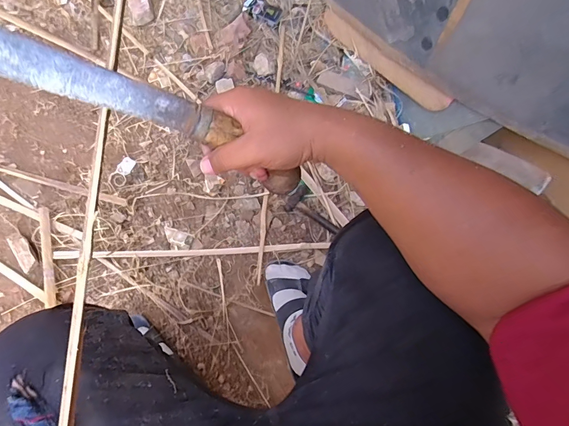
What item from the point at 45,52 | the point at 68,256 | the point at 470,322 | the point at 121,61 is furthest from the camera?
the point at 121,61

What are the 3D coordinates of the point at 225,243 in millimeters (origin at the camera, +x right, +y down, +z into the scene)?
(-141, 71, 807)

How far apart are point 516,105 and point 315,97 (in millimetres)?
426

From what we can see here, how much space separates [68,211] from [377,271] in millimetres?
735

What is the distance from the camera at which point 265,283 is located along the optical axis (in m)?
0.788

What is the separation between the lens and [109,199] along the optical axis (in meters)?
0.812

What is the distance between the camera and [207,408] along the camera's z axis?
0.382 metres

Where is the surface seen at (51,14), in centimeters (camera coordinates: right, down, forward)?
(-69.9, -59.1, 99.2)

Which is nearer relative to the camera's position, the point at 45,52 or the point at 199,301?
the point at 45,52

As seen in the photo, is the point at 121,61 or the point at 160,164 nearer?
the point at 160,164

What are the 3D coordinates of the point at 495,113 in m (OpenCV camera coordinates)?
(0.410, -0.197, 0.779)

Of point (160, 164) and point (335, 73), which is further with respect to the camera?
point (335, 73)

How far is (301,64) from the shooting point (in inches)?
38.69

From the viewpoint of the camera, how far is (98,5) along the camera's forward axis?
1.013m

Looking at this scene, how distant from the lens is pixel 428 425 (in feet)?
1.157

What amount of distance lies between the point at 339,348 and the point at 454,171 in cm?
21.4

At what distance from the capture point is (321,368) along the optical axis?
403mm

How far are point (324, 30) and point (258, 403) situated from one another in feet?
3.162

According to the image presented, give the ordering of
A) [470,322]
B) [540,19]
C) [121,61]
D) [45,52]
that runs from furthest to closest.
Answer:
[121,61] > [540,19] > [470,322] > [45,52]

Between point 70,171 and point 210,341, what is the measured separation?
546mm

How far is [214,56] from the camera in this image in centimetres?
98.7

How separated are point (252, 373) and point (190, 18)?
967 millimetres

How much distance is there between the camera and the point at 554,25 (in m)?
0.635
